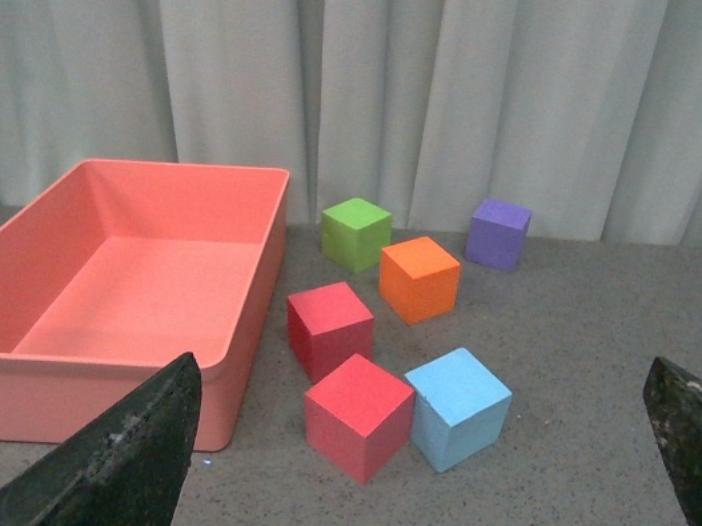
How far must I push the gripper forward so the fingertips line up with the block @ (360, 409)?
Approximately 20.6 cm

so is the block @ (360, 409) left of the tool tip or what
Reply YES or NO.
YES

